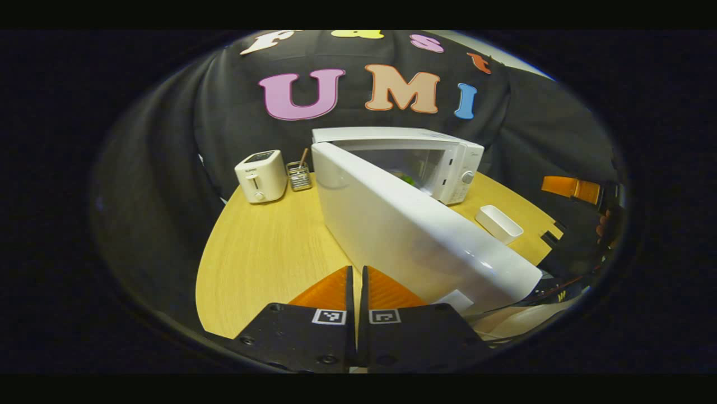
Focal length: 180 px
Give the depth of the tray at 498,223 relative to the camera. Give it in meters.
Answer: 0.340
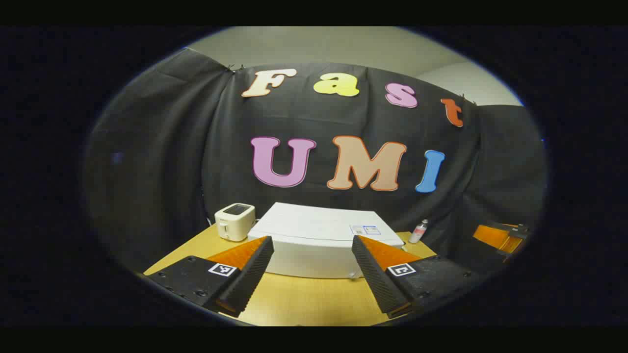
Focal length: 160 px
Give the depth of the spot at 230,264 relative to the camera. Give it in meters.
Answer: 0.079
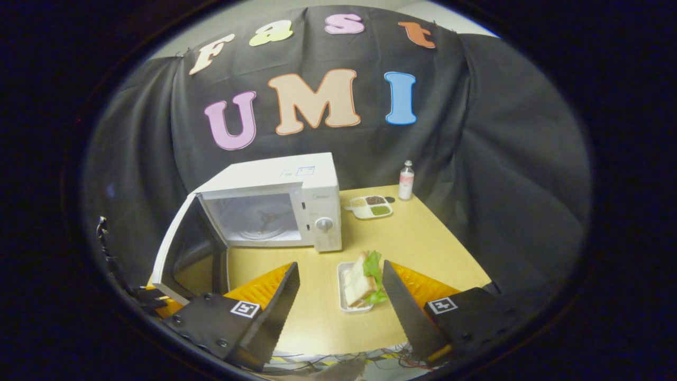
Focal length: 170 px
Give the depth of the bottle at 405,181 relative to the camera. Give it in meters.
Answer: 0.660
